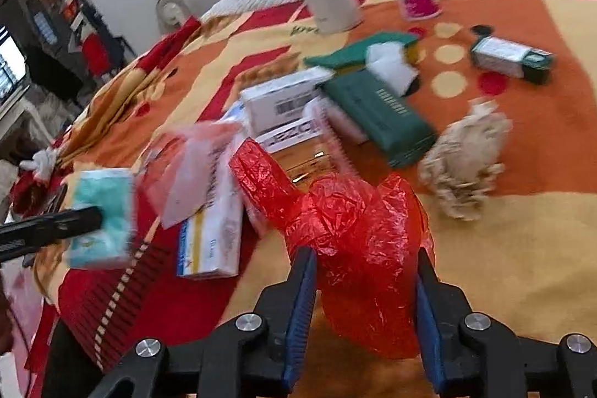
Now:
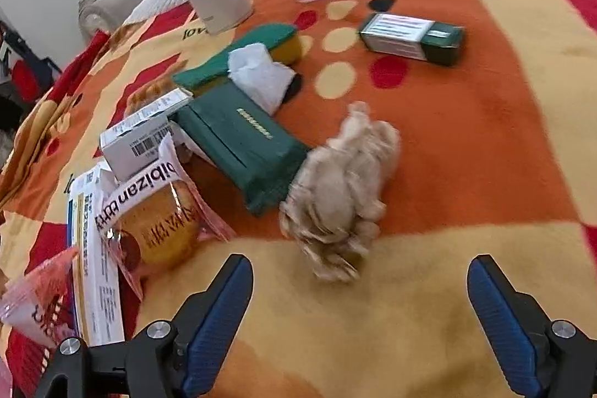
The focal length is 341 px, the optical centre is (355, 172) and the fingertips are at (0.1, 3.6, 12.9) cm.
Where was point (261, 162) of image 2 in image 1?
[401, 131]
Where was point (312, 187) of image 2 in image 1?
[460, 142]
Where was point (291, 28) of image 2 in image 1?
[414, 37]
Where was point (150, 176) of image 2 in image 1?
[298, 128]
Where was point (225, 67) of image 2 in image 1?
[361, 57]
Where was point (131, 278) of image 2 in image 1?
[258, 215]
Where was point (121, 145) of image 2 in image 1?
[267, 101]
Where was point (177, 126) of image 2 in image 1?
[322, 94]
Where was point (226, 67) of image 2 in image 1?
[363, 57]
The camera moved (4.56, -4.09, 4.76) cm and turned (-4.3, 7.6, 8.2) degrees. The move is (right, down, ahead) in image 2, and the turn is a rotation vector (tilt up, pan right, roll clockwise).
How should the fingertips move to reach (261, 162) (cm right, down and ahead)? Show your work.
Same point in image 1: (401, 131)
Lens distortion: small
With the camera's turn undone = (401, 131) rotated by (4.3, -7.6, -8.2) degrees = (348, 102)
Shift in x = 348 - 261 = 87 px
Pixels from centre = 348 - 355 = -7 px
Depth = (focal length · move right - pixels from centre · move ahead) / shift = (341 · 4.56 - (-7) · 4.76) / 87 = (1554.96 - (-33.32)) / 87 = 1588.28 / 87 = 18.3 cm
Right of the camera ≈ -5.2 cm
Down from the camera ≈ -0.5 cm
Offset = (right, down, depth) - fingertips = (-5.2, -0.5, 18.3) - (0.1, 3.6, 12.9) = (-5.3, -4.1, 5.4) cm
Would the fingertips close on that exact spot? no
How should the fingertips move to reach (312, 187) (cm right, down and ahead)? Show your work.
Same point in image 1: (460, 142)
Lens distortion: small
With the camera's turn undone = (460, 142) rotated by (4.3, -7.6, -8.2) degrees = (406, 106)
Shift in x = 406 - 312 = 94 px
Pixels from centre = 406 - 355 = 51 px
Depth = (focal length · move right - pixels from centre · move ahead) / shift = (341 · 4.56 - 51 · 4.76) / 94 = (1554.96 - 242.76) / 94 = 1312.2 / 94 = 14.0 cm
Right of the camera = (x - centre x) · depth / focal length = (312 - 355) · 14.0 / 341 = -1.8 cm
Down from the camera = (y - centre y) · depth / focal length = (187 - 172) · 14.0 / 341 = 0.6 cm
Offset = (right, down, depth) - fingertips = (-1.8, 0.6, 14.0) - (0.1, 3.6, 12.9) = (-1.9, -3.0, 1.1) cm
Would the fingertips close on that exact spot? no
